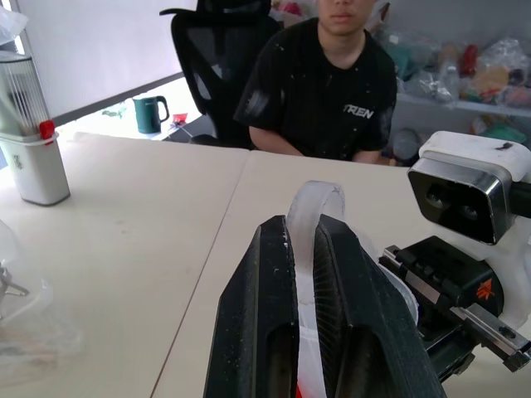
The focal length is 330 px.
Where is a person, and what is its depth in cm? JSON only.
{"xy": [332, 80], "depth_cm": 90.9}
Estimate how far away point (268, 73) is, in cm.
90.5
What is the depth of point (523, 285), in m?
0.163
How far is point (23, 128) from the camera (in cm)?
40.7
